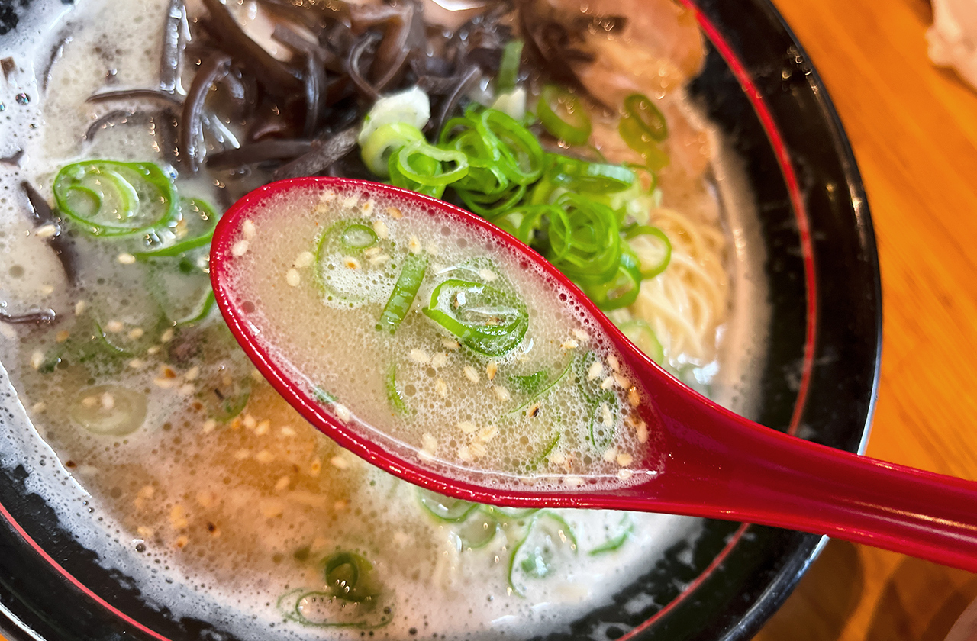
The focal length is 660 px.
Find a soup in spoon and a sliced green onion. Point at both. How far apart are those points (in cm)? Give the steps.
Soup in spoon: pixel (429, 334), depth ≈ 9.4 cm
Sliced green onion: pixel (116, 197), depth ≈ 11.3 cm
Difference in the image plane ≈ 6.0 cm
Depth difference = 11.3 - 9.4 = 1.9 cm
Straight-line distance = √(difference in the image plane² + depth difference²) = √(6.0² + 1.9²) = 6.3 cm
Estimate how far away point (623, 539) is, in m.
0.115
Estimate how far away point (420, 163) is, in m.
0.112
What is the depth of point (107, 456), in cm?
10.5
